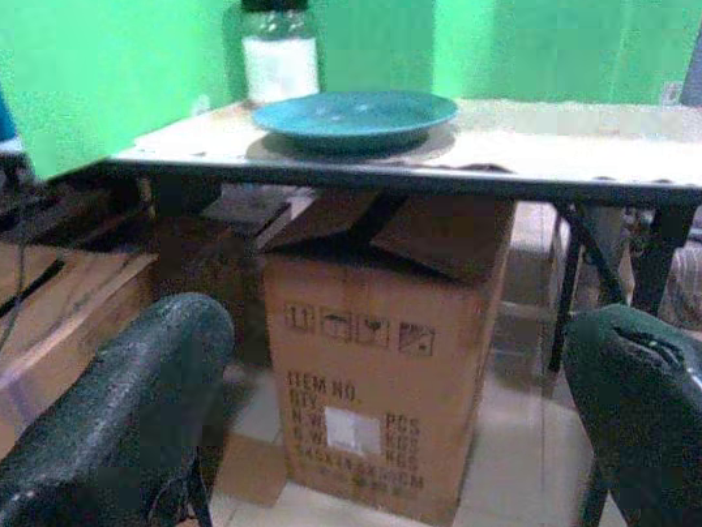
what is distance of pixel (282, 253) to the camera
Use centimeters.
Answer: Around 76.7 centimetres.
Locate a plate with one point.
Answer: (355, 115)
